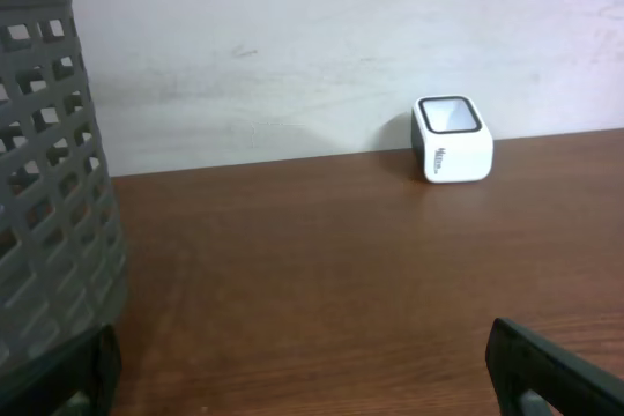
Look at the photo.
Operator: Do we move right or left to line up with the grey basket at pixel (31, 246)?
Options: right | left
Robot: left
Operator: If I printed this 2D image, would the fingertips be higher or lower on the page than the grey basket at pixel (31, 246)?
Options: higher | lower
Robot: lower
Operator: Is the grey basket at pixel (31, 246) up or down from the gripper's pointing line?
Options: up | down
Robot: down
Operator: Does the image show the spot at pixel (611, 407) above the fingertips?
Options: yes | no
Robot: no
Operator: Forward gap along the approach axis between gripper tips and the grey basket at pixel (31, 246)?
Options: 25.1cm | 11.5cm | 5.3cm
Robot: 11.5cm
